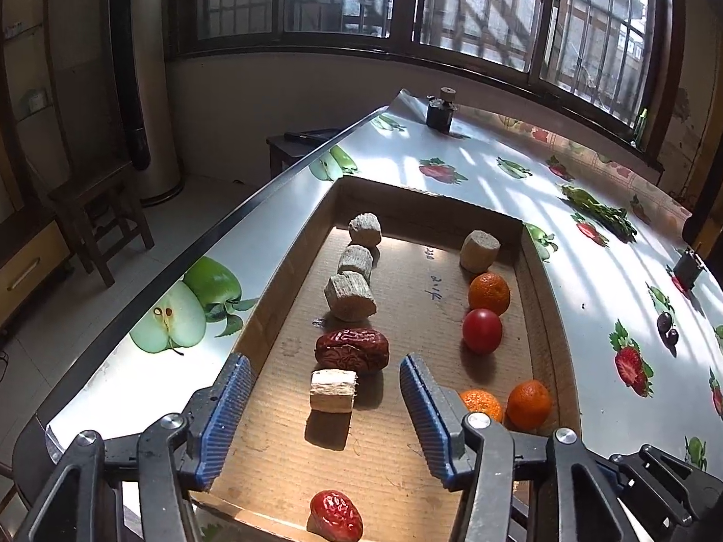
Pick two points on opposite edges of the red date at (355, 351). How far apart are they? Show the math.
Actual size ≈ 4.3 cm
Endpoints: (314, 351), (388, 351)
Size in pixels = 388 − 314 = 74 px
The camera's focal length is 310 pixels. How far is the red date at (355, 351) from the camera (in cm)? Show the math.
Depth = focal length × actual size ÷ size in pixels = 310 × 4.3 ÷ 74 = 18.0 cm
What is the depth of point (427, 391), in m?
0.090
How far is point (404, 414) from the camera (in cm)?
17.1
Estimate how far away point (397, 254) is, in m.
0.275
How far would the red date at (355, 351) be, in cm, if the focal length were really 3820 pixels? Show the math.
Depth = focal length × actual size ÷ size in pixels = 3820 × 4.3 ÷ 74 = 222.0 cm
